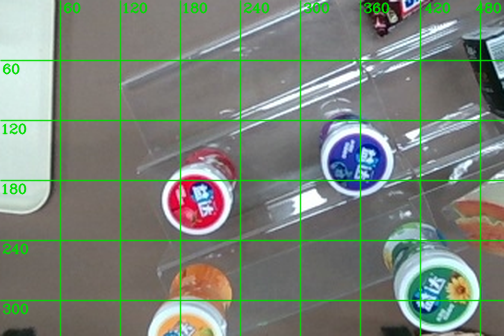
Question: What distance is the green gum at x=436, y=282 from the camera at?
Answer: about 39.5 centimetres

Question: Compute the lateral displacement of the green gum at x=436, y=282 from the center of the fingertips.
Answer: 13.5 centimetres to the right

